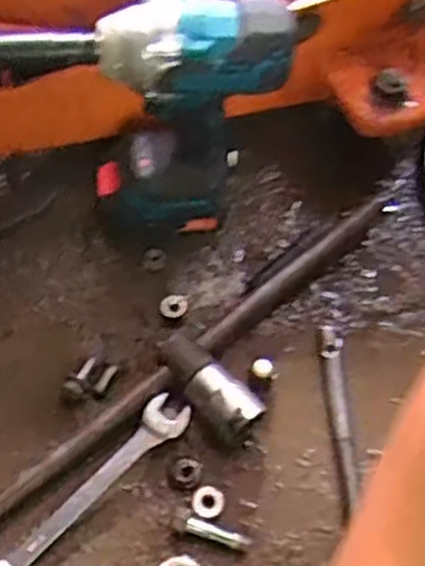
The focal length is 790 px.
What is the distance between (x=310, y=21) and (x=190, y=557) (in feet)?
1.443

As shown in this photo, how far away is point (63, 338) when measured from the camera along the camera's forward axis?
672mm

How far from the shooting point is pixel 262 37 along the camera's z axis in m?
0.521

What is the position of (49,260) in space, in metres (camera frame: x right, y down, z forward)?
(-0.144, -0.020, 0.692)

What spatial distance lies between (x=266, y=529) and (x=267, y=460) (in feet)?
0.178

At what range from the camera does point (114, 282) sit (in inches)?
26.98

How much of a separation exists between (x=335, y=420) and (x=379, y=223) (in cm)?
18.9

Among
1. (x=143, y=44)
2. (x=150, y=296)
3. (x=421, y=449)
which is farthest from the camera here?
(x=150, y=296)

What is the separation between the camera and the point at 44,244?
0.695 metres

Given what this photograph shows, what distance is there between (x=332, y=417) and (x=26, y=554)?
26.6cm

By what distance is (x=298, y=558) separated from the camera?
0.603 metres

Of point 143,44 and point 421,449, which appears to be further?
point 143,44

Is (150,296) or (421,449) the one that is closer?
(421,449)

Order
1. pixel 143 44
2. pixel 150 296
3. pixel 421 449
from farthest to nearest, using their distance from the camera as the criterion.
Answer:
pixel 150 296 > pixel 143 44 > pixel 421 449

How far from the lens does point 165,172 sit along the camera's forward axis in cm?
66.4

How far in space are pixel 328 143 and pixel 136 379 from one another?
31.8 cm

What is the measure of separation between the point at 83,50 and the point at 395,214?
13.10 inches

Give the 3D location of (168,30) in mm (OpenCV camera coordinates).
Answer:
(-28, -162, 511)

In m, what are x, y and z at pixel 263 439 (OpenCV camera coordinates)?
(0.041, 0.128, 0.642)

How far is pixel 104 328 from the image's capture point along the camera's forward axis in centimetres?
67.4

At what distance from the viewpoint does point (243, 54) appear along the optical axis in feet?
1.709

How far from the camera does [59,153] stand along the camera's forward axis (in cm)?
71.0

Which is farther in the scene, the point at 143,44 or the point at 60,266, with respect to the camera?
the point at 60,266
